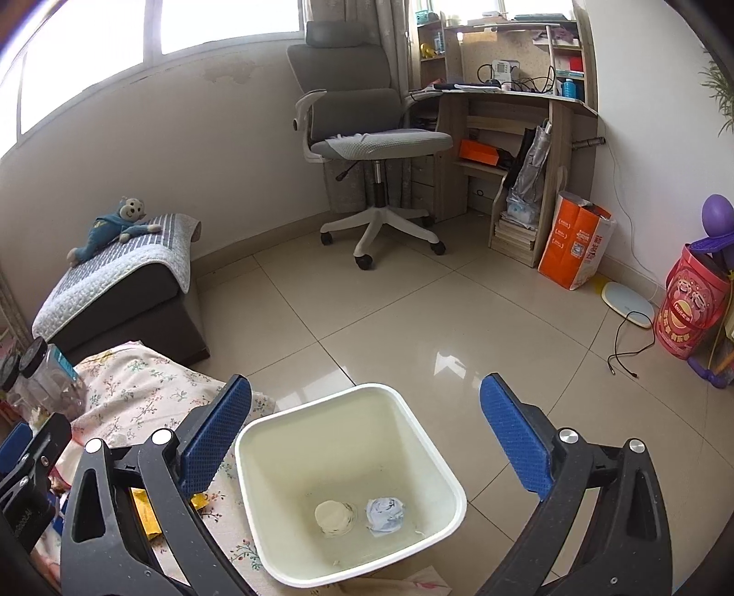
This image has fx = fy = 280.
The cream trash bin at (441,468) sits 254 mm from the camera.
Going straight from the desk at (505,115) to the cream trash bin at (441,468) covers 1452 mm.
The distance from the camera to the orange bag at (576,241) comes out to 789 mm.
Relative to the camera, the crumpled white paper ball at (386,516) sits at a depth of 339 mm.
